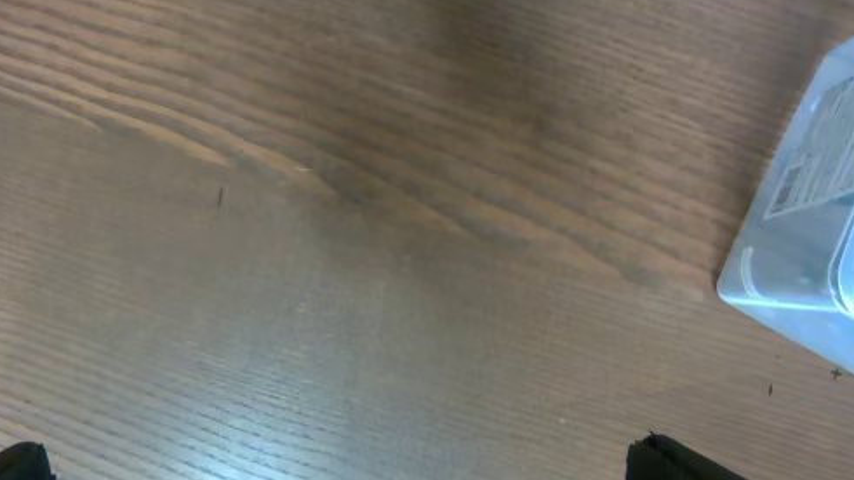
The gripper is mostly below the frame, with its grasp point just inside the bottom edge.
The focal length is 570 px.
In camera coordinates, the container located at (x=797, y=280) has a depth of 25 centimetres.
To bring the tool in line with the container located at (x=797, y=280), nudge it right.
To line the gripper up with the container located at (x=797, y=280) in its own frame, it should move 19 centimetres right and 4 centimetres down.
